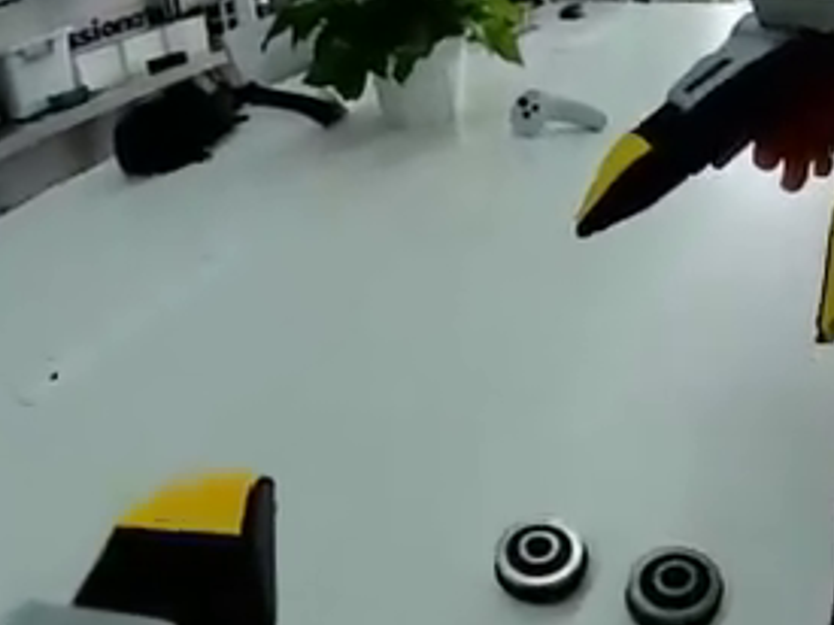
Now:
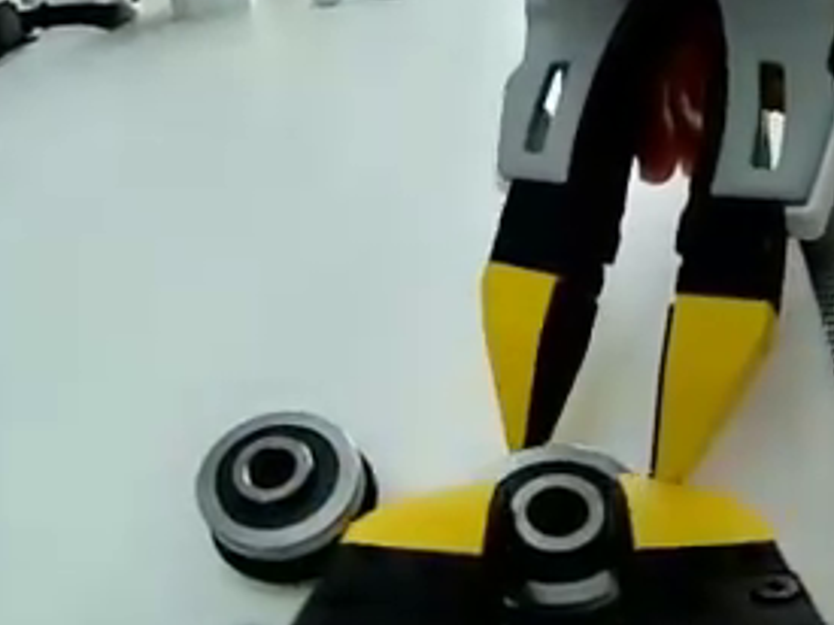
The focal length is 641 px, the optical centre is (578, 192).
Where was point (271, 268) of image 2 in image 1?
[518, 413]
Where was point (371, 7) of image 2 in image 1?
[568, 140]
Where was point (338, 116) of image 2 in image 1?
[552, 280]
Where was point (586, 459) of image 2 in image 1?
[694, 555]
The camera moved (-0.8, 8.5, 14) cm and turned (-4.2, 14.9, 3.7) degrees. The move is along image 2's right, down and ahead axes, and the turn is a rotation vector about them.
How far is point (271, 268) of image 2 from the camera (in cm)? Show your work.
In image 1: (518, 413)
Lens distortion: too large to triangulate
Estimated depth ≈ 22.6 cm
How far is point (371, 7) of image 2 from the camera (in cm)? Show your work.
In image 1: (568, 140)
Lens distortion: too large to triangulate
Estimated depth ≈ 63.6 cm
